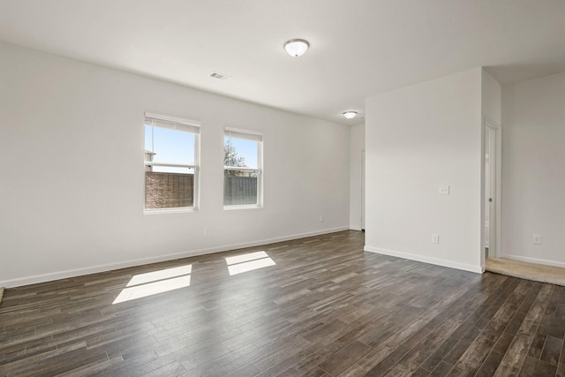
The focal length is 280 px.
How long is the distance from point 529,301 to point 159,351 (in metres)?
3.57

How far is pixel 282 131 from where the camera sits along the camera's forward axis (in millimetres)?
6035

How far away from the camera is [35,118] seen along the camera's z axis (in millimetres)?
3357

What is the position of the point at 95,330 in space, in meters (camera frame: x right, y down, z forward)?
(-1.53, 1.17, 2.29)

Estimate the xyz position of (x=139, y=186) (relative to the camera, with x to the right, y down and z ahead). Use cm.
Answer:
(-212, -3, 413)

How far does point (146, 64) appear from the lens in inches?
146

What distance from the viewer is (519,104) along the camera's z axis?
432 centimetres

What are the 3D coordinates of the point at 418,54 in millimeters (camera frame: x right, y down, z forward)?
(1669, -1642, 3404)

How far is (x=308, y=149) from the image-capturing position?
6.55 m

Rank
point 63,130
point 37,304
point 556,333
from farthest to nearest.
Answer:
point 63,130 > point 37,304 > point 556,333

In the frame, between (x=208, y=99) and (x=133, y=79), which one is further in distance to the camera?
(x=208, y=99)

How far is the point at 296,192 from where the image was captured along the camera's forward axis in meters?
6.28

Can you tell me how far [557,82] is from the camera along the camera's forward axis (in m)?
4.00

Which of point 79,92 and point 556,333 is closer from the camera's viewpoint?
point 556,333

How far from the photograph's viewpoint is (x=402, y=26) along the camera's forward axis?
2.80m

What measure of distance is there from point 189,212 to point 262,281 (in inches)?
76.1

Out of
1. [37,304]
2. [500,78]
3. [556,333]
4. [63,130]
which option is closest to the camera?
[556,333]

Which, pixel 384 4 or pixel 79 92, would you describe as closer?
pixel 384 4

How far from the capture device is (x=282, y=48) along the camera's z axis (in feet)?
10.7

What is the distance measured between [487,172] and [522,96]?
1235 mm

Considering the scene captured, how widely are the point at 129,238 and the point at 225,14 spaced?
324 centimetres

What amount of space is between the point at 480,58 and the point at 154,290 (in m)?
4.85

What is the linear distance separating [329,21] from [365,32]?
1.44 ft
